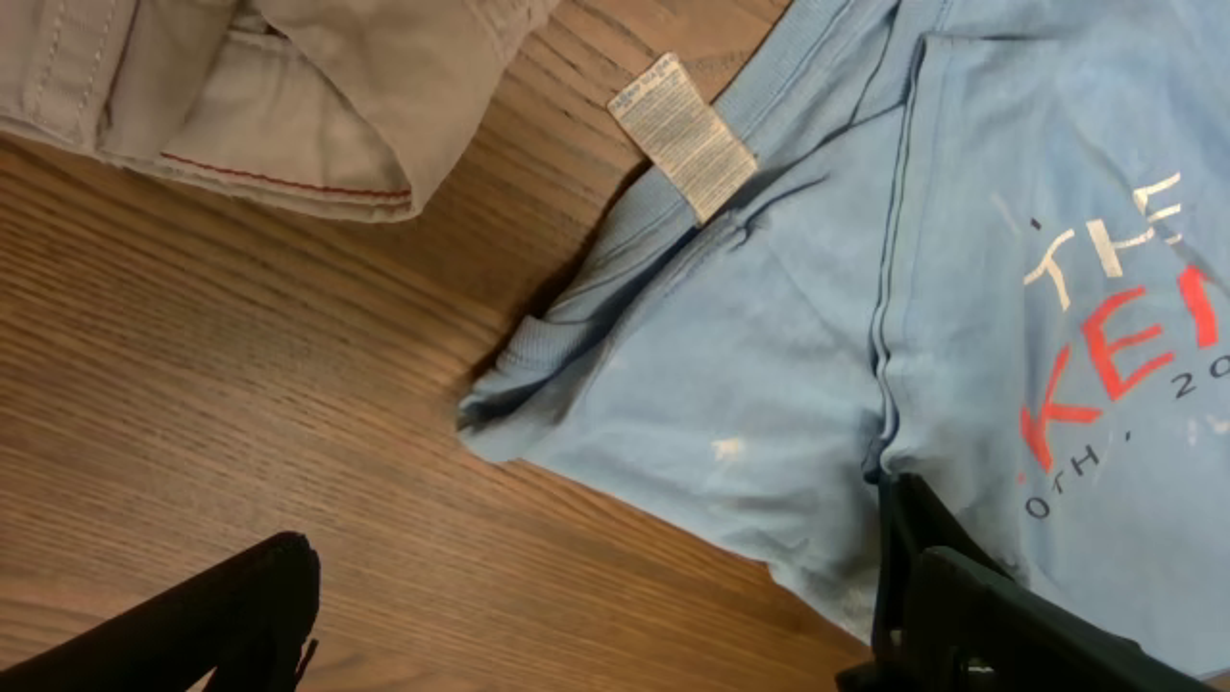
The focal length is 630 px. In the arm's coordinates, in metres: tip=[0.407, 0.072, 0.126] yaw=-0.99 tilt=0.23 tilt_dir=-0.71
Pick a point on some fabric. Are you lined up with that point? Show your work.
Fabric: pixel (936, 314)
Where the gripper would land: (532, 300)
Gap right in the image ~ 0.157 m
Gap up in the image ~ -0.012 m
Image right, in the arm's axes = (cos(yaw), sin(yaw)) = (cos(-0.99), sin(-0.99)) = (0.549, -0.836)
Image up, in the arm's axes = (-sin(yaw), cos(yaw)) = (0.836, 0.549)
Move = gap right * image right + gap up * image up = 0.157 * (0.549, -0.836) + (-0.012) * (0.836, 0.549) = (0.076, -0.138) m
New position = tip + move = (0.407, 0.072) + (0.076, -0.138) = (0.483, -0.066) m
Length of the move = sqrt(0.076**2 + (-0.138)**2) = 0.158 m
Lined up (within 0.02 m)? 0.158 >= 0.02, so no
